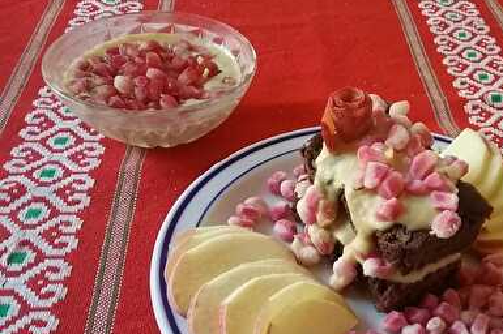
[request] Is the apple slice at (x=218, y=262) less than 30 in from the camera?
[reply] yes
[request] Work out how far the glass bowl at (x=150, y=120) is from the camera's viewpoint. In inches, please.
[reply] 21.7
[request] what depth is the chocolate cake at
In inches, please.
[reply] 18.2
